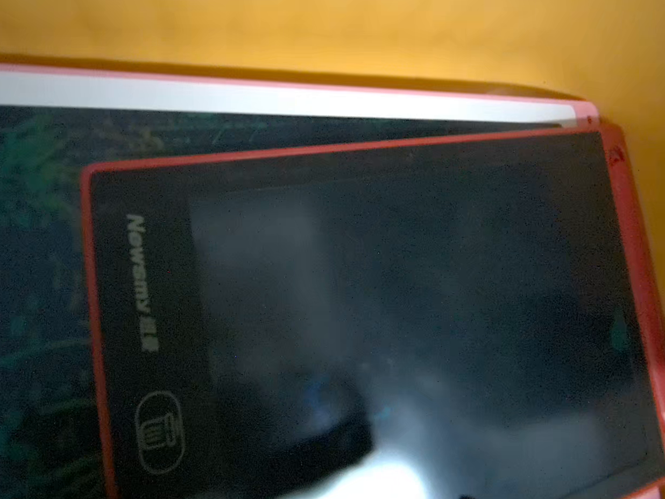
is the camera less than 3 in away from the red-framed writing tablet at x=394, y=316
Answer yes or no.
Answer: No
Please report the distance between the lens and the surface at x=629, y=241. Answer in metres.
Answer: The depth is 0.185 m.
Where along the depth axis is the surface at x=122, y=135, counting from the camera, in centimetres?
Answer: About 9.7 cm from the camera.
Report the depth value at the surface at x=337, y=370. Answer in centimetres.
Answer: The surface at x=337, y=370 sits about 12.0 cm away.
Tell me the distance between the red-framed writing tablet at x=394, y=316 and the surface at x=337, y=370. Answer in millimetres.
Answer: About 27 mm apart.
